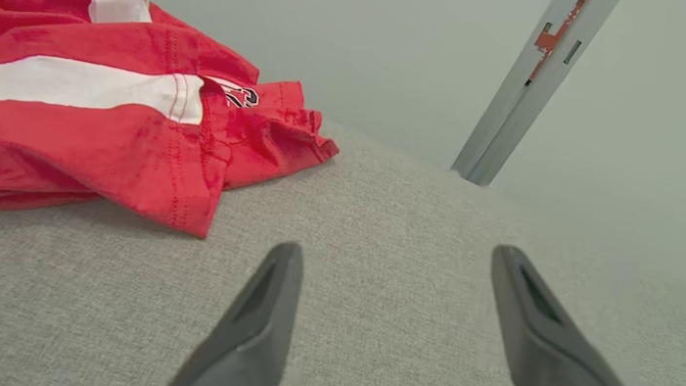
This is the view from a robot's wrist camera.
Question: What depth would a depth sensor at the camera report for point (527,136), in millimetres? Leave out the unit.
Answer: 749

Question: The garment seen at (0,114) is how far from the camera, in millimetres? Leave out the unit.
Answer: 227

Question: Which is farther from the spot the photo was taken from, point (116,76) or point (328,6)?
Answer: point (328,6)

